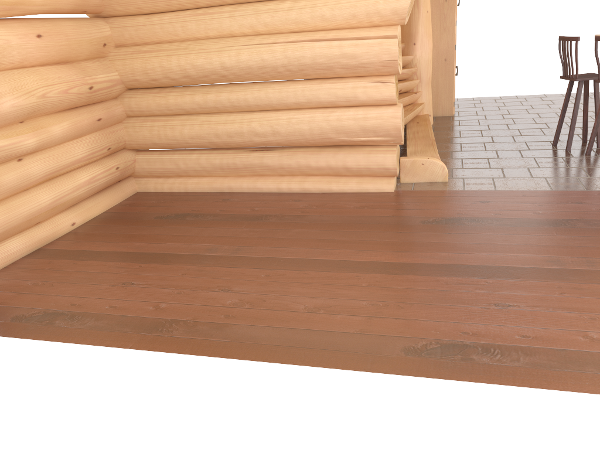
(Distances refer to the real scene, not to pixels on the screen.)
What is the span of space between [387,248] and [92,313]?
2.24m

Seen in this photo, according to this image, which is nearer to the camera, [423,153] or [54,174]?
[54,174]

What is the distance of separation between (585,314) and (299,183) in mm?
3264

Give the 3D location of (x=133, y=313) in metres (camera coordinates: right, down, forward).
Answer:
(-1.12, 0.60, 3.50)

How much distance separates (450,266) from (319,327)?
3.90 ft

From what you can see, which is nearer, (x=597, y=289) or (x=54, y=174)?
(x=597, y=289)

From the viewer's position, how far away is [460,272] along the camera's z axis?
366 cm

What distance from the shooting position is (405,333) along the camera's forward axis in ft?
9.90

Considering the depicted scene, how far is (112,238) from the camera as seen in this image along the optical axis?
4864mm

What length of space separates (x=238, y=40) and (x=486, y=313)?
3.72 m

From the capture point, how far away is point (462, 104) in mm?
10037

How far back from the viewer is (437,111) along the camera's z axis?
9.05 meters

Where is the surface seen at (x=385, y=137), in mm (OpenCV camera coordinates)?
(865, -888, 5270)

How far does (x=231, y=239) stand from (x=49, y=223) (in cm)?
181

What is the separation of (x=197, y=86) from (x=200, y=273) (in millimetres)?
2601

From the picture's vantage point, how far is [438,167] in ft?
18.2

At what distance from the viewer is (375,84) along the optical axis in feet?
16.8

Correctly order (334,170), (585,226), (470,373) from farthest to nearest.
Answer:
(334,170)
(585,226)
(470,373)

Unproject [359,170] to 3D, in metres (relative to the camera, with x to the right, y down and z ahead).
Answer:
(0.63, -0.58, 5.47)

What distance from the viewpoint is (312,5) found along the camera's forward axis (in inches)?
201

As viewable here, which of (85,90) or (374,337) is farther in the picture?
(85,90)

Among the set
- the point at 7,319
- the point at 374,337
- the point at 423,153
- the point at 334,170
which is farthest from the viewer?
the point at 423,153

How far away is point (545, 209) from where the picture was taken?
182 inches
